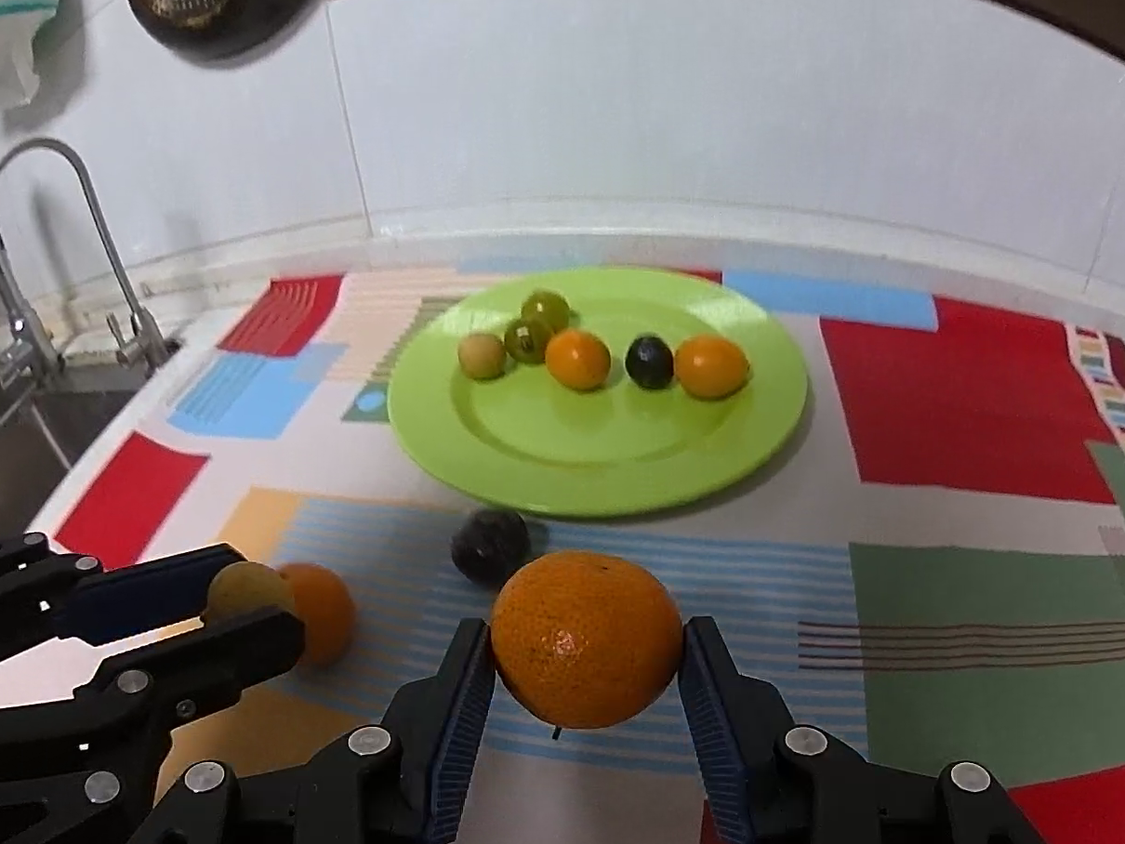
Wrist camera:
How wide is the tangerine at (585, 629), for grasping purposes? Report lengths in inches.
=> 1.5in
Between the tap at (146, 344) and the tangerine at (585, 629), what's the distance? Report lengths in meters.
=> 0.518m
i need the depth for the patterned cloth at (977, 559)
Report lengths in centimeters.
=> 21.0cm
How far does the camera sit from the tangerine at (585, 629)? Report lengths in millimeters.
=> 106mm
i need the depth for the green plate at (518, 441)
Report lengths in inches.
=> 10.9in
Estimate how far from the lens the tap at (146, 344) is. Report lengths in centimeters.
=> 39.8cm
